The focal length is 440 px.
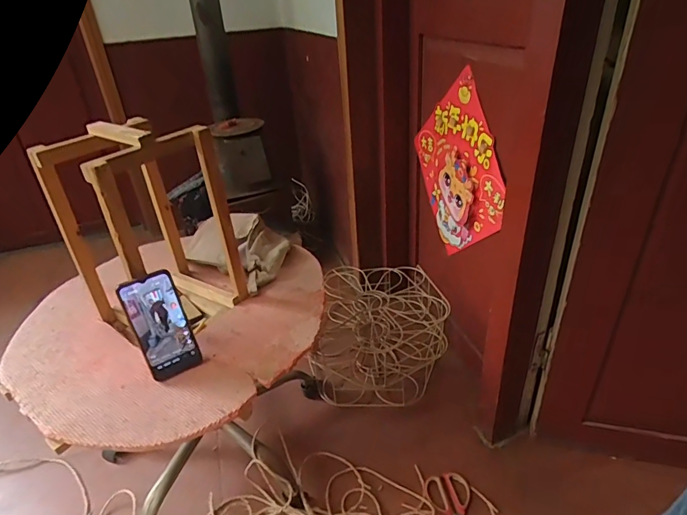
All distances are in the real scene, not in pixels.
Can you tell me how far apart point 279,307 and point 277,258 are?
0.128 m

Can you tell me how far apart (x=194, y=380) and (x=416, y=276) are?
2.471 feet

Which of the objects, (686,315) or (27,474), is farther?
(27,474)

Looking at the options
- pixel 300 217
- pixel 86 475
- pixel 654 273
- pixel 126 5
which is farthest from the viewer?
pixel 300 217

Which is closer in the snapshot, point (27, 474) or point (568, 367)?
point (568, 367)

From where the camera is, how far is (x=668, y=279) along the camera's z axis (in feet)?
2.420

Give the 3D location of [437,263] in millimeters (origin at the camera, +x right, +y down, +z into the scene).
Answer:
(251, 17, 1167)

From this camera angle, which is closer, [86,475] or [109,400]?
[109,400]

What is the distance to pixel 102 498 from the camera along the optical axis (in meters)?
0.898

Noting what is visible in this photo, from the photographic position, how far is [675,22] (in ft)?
1.403

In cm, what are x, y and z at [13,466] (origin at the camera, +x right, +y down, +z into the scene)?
(-75.0, 47.6, 99.1)

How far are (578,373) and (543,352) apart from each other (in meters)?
0.072

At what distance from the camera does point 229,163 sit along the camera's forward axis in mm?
1336

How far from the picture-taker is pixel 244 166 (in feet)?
4.366

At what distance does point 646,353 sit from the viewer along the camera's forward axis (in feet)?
2.684

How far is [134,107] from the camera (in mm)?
1548

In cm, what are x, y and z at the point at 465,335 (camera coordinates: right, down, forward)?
(30.3, 19.3, 108.7)

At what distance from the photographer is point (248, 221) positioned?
3.134 ft

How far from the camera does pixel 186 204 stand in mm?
1652

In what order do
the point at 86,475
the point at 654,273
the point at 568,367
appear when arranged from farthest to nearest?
the point at 86,475, the point at 568,367, the point at 654,273

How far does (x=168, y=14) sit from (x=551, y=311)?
133.4cm

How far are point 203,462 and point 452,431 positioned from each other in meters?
0.560

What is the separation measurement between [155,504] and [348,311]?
60.1 cm
